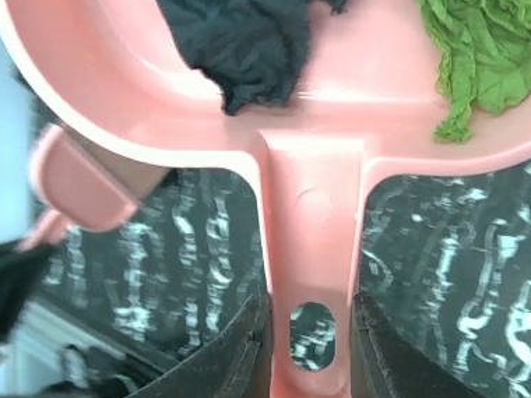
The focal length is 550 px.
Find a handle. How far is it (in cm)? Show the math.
Position in the image: (313, 193)
Edge pixels: (267, 278), (355, 285)
Span in pixels = sqrt((355 - 267)**2 + (285 - 278)**2) = 88 px
True span ~ 2.3 cm
Depth = focal length * true span / span in pixels = 550 * 2.3 / 88 = 14.4 cm
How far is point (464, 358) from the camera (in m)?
0.474
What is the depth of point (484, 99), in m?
0.139
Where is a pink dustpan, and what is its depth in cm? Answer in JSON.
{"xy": [84, 30], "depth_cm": 13.6}
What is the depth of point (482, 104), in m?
0.140
